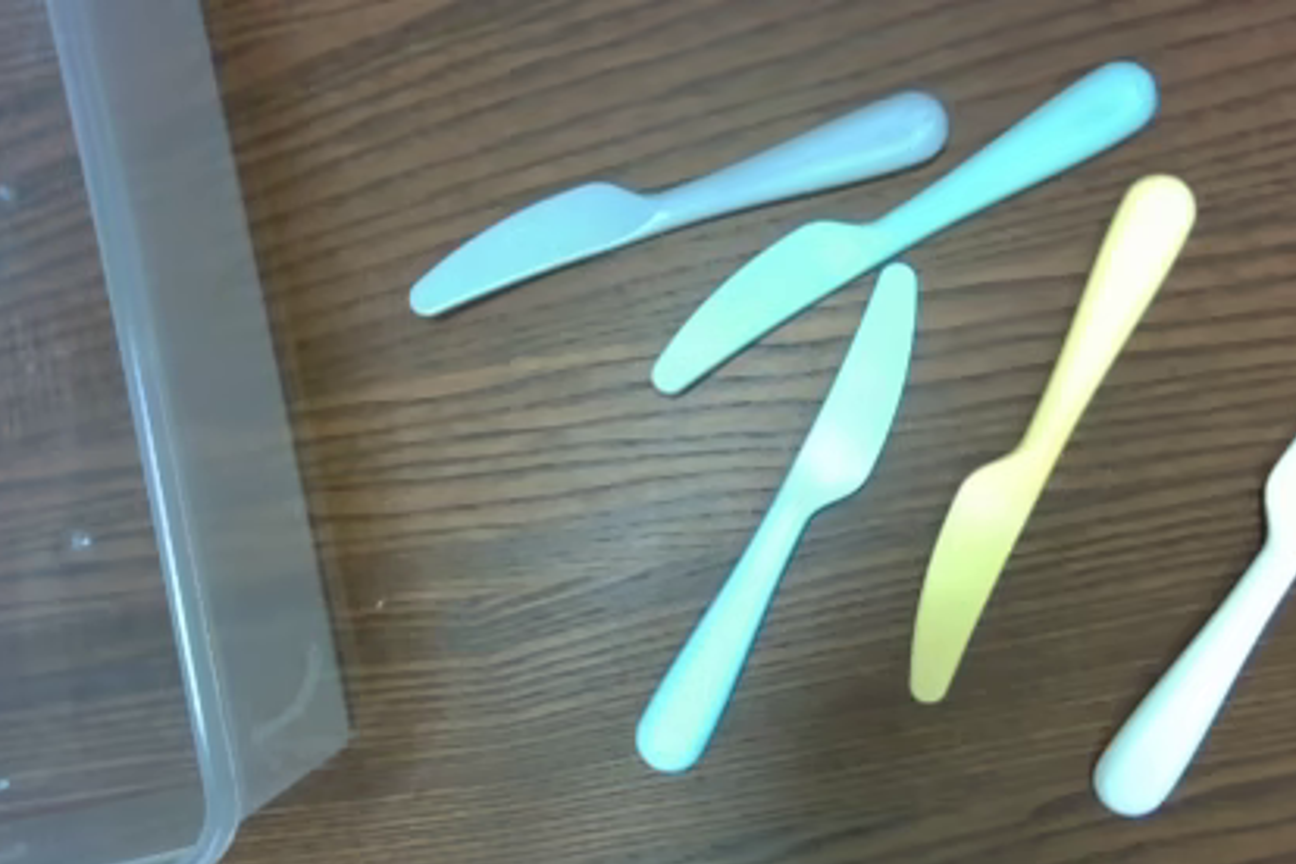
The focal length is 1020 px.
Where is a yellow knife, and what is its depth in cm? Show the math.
Position in the image: (1159, 208)
Edges: (911, 671), (1170, 177)
Span in pixels = sqrt((1170 - 911)**2 + (671 - 177)**2) = 558 px
Actual span ~ 16.8 cm
Distance = focal length * actual span / span in pixels = 1020 * 16.8 / 558 = 30.7 cm
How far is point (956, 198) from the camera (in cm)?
31.1
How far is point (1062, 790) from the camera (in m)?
0.316
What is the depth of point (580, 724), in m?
0.328
